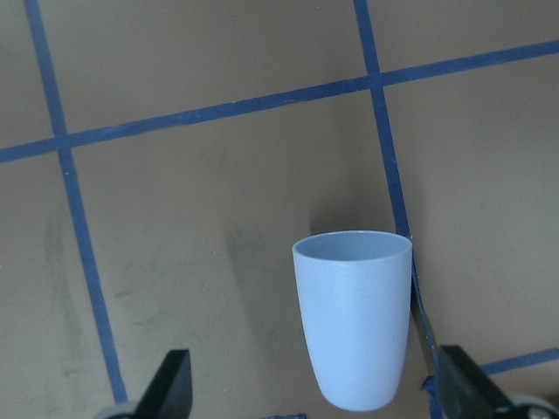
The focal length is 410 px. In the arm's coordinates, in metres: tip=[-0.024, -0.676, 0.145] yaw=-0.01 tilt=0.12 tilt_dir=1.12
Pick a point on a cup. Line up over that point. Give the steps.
Cup: at (352, 274)
Spot straight below the gripper: (289, 287)
Gap right in the image ≈ 0.032 m
Gap up in the image ≈ 0.020 m
Image right, in the arm's axes = (cos(yaw), sin(yaw)) = (cos(-0.01), sin(-0.01)) = (1.000, -0.010)
Image up, in the arm's axes = (-sin(yaw), cos(yaw)) = (0.010, 1.000)
Move = gap right × image right + gap up × image up = 0.032 × (1.000, -0.010) + 0.020 × (0.010, 1.000) = (0.032, 0.020) m
New position = tip + move = (-0.024, -0.676) + (0.032, 0.020) = (0.008, -0.656) m
Length of the move = √(0.032² + 0.020²) = 0.038 m
Lined up before the move (within 0.02 m)? 0.038 ≥ 0.02, so no
